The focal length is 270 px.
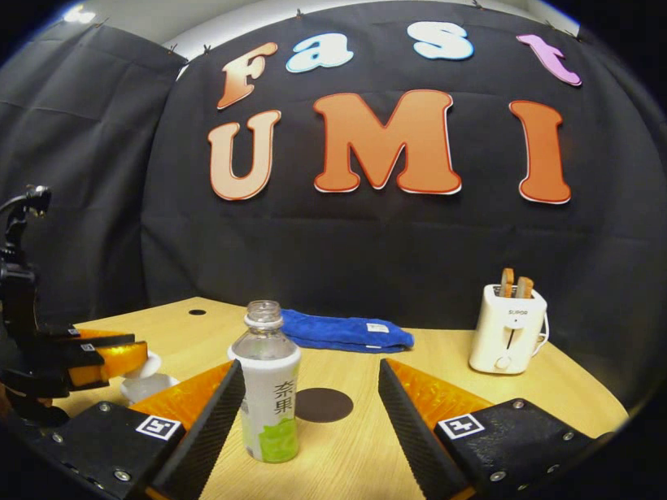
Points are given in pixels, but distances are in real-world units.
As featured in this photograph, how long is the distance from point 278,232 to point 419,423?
643 millimetres

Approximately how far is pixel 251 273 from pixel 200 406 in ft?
2.16

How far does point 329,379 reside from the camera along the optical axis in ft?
1.31

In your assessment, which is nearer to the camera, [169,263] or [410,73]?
[410,73]

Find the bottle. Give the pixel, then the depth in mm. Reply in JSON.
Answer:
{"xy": [270, 393], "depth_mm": 170}

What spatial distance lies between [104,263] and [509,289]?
119.3 cm

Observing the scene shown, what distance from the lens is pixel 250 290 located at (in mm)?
718

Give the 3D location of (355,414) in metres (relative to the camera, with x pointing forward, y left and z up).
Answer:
(0.301, -0.037, -0.264)

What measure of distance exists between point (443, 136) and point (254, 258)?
61.1 cm

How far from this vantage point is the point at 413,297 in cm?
56.7

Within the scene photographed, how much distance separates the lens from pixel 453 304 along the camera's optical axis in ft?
1.77

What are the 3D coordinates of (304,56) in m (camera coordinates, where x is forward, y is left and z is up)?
(0.642, 0.075, 0.742)

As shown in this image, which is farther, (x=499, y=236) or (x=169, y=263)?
(x=169, y=263)

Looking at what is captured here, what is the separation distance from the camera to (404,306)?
0.58 meters

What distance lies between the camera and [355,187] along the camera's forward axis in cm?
59.8

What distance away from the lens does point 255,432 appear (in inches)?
6.92

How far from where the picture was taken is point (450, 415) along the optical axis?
7.6cm
